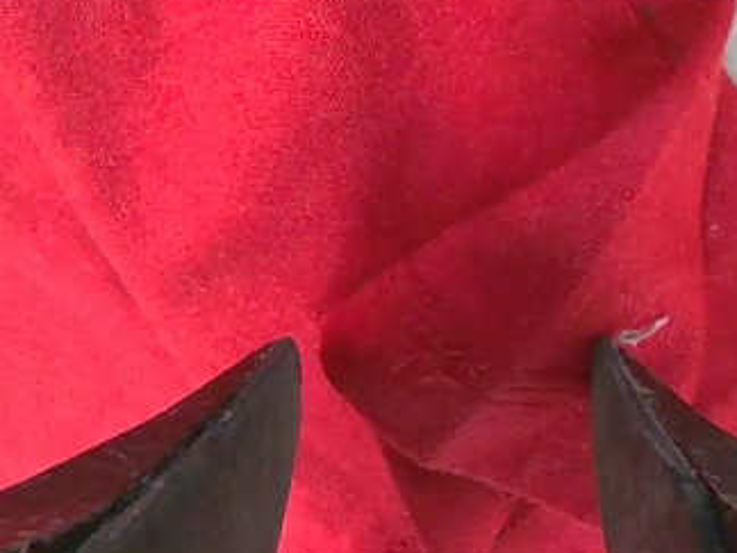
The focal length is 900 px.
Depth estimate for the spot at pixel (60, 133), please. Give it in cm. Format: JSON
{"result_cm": 14.5}
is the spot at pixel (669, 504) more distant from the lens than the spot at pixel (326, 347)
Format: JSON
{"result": false}
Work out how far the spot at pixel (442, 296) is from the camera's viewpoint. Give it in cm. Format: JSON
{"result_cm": 14.4}
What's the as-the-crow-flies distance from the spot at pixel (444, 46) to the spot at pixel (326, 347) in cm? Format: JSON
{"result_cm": 5.6}
